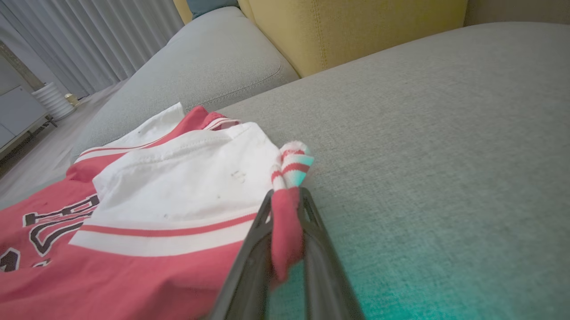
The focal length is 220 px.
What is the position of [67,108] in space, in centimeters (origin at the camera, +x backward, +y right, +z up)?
(-253.5, -262.8, 84.6)

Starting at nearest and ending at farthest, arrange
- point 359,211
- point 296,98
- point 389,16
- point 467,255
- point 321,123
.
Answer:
point 467,255 < point 359,211 < point 321,123 < point 296,98 < point 389,16

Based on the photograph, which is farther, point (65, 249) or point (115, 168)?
point (115, 168)

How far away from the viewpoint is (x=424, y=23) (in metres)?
0.361

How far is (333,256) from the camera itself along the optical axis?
0.220 ft

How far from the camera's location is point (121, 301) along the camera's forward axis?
0.094 metres

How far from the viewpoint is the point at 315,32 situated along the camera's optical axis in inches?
14.59

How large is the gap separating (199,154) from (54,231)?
0.119m

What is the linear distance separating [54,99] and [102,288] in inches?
141.19

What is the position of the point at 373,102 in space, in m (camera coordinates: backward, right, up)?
(-0.177, 0.071, 0.061)

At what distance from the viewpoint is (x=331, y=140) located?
0.155 m

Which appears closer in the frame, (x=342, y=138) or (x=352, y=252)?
(x=352, y=252)

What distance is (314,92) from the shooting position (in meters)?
0.225

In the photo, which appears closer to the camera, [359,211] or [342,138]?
[359,211]

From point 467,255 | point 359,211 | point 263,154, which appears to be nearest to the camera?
point 467,255

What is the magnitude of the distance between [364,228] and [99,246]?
0.144 metres

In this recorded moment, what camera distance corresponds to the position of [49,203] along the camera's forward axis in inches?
7.51

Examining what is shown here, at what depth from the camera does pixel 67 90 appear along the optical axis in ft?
9.751

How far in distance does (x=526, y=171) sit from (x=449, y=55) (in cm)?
16.4

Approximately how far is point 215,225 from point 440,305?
4.03 inches

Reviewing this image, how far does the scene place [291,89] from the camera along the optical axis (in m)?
0.259

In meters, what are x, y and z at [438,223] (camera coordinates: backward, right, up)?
(-0.096, 0.068, -0.020)

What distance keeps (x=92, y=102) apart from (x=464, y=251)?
3709mm
